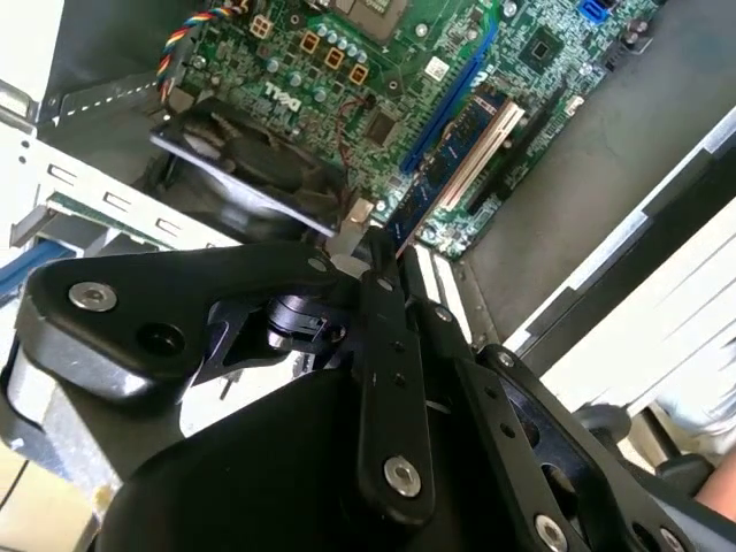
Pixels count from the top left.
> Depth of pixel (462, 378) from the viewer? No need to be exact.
0.09 meters
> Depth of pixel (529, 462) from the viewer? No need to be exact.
0.08 meters
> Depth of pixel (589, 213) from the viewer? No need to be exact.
0.26 meters
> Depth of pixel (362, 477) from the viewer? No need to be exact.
0.06 meters
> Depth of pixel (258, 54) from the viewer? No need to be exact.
0.30 meters
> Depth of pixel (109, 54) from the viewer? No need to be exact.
0.21 meters
